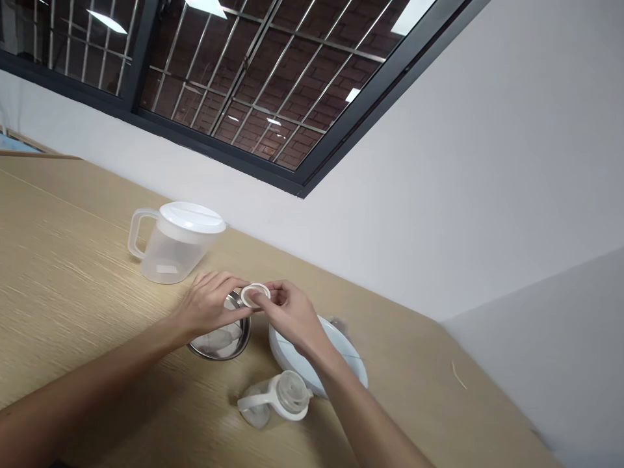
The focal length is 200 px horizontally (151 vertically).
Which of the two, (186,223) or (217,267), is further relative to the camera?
(217,267)

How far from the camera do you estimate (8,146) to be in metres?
0.486

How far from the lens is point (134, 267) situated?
34.4cm

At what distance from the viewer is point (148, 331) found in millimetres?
216

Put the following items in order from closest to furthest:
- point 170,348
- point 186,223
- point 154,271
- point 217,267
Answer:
point 170,348, point 186,223, point 154,271, point 217,267

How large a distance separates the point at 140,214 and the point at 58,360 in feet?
0.968

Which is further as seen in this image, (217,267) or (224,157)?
(224,157)

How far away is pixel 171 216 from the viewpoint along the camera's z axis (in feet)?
0.954

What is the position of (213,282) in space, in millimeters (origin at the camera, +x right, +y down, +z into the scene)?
(-133, 93, 262)

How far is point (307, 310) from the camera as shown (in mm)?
294

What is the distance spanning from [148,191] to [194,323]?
79.3 centimetres

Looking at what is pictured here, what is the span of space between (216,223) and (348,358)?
427 mm

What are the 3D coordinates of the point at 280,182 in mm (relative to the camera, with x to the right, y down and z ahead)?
(-114, -262, 793)

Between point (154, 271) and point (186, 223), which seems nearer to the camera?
point (186, 223)

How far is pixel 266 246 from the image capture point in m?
0.806

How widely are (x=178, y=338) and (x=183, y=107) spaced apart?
6.890 ft

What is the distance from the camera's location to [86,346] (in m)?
0.189

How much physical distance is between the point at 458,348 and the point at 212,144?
130.7cm

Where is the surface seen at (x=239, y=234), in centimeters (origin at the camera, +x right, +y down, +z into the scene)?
(-27.1, 0.0, 77.2)

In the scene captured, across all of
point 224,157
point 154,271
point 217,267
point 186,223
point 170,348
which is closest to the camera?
point 170,348

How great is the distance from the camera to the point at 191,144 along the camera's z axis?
68.2cm

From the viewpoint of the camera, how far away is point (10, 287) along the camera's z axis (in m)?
0.161

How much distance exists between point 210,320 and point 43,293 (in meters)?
0.294
